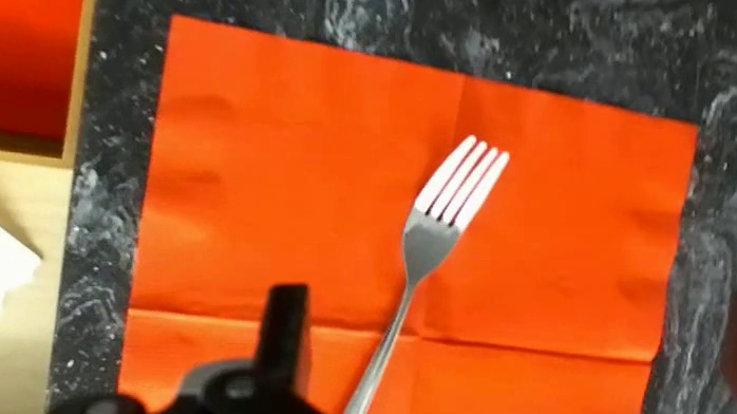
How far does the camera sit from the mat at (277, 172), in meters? Approximately 0.330 meters.
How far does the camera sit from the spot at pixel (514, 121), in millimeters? Approximately 355 millimeters.
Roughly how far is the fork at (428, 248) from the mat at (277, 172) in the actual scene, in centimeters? Approximately 7.6 centimeters.
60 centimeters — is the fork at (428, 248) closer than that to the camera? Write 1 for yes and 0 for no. 1
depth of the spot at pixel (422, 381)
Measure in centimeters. Approximately 35.1 centimeters.
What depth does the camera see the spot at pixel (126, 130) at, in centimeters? Approximately 31.5 centimeters.
